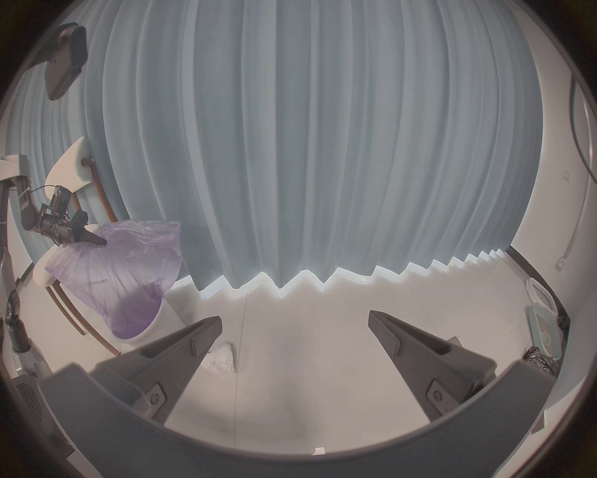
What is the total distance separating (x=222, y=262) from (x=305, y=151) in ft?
1.733

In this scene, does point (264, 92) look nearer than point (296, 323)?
Yes

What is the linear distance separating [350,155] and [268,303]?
0.684 meters

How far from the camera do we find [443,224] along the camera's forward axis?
0.558m

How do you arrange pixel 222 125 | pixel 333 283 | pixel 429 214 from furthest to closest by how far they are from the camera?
pixel 333 283
pixel 429 214
pixel 222 125

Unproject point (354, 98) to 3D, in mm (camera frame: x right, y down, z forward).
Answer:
(146, -371, 328)

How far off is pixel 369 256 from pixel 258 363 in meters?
0.641

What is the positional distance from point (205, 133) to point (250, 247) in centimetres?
46.3

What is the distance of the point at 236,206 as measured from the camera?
1.809 ft

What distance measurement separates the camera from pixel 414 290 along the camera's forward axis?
2.168ft

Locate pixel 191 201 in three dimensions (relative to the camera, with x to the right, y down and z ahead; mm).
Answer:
(-401, -144, 531)

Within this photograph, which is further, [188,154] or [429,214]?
[429,214]

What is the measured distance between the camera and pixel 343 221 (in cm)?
60.4

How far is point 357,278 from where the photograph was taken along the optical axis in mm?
855

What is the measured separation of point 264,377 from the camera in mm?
448

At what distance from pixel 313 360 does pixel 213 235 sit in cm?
59.0

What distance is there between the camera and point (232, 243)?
1.982 feet

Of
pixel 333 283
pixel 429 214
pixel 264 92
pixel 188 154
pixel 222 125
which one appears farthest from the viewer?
pixel 333 283

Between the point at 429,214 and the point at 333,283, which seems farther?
the point at 333,283

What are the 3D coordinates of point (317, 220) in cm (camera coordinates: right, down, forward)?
(7.2, -7.7, 62.6)

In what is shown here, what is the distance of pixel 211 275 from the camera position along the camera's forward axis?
0.744 m

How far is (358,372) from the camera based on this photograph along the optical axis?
0.453 metres

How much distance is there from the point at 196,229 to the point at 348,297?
75.3cm
